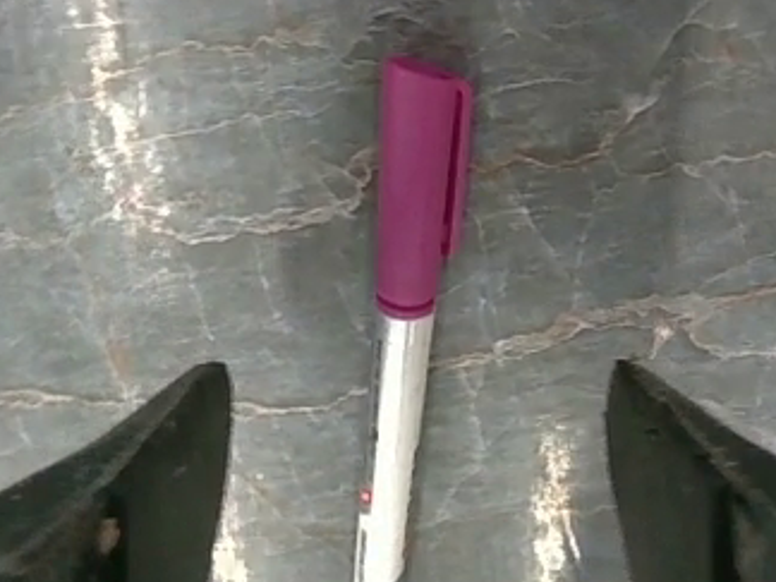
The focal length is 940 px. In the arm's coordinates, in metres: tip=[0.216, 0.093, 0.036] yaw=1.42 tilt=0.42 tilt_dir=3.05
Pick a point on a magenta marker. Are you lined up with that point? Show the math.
Magenta marker: at (427, 104)
Going straight down, the gripper lands at: (421, 328)
Gap right in the picture ≈ 0.002 m
Gap up in the picture ≈ 0.042 m
Picture right, in the arm's axes = (cos(yaw), sin(yaw)) = (cos(1.42), sin(1.42)) = (0.150, 0.989)
Picture up, in the arm's axes = (-sin(yaw), cos(yaw)) = (-0.989, 0.150)
Move = gap right × picture right + gap up × picture up = 0.002 × (0.150, 0.989) + 0.042 × (-0.989, 0.150) = (-0.041, 0.008) m
Target = tip + move = (0.216, 0.093) + (-0.041, 0.008) = (0.175, 0.101) m
Length of the move = √((-0.041)² + 0.008²) = 0.042 m
Lined up (within 0.02 m)? 0.042 ≥ 0.02, so no
